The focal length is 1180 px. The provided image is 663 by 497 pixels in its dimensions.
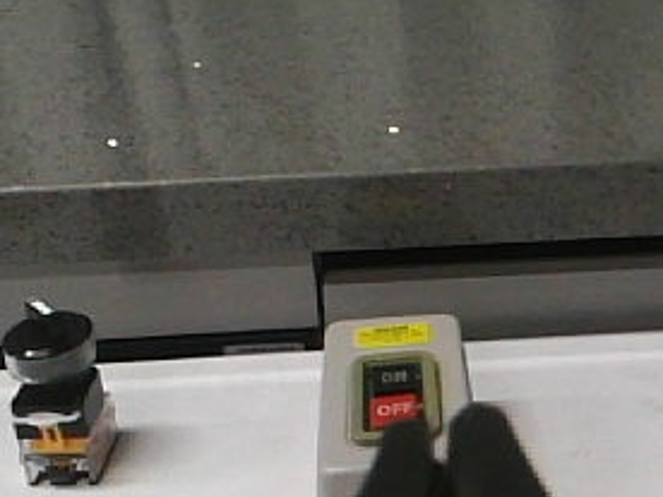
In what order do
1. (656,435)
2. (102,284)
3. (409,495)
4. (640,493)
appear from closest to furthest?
(409,495), (640,493), (656,435), (102,284)

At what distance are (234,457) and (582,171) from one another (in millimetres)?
197

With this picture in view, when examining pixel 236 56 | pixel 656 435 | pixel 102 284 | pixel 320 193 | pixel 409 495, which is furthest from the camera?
pixel 236 56

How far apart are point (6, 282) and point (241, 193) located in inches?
4.77

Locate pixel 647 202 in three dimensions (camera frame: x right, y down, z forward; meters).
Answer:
(0.145, -0.021, 0.532)

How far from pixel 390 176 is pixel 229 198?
73 mm

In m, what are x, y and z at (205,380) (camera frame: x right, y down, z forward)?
(-0.058, 0.061, 0.565)

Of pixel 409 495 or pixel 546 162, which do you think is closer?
pixel 409 495

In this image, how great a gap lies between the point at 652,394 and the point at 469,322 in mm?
98

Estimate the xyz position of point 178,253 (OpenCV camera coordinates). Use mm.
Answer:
(-70, 2, 553)

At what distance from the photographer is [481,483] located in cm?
9.6

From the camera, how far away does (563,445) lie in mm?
502

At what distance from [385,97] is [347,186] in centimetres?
9.8

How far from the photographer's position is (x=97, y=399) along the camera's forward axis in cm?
50.3

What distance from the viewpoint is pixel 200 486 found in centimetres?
49.9

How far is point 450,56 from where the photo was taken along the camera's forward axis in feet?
2.187

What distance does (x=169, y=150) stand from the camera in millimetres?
571

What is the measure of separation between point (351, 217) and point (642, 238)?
0.146 metres

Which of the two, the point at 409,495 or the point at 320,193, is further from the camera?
the point at 320,193

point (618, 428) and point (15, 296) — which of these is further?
point (15, 296)

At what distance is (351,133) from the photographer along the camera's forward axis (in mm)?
575

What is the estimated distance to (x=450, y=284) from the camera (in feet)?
1.871

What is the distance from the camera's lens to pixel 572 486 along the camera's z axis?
0.479m
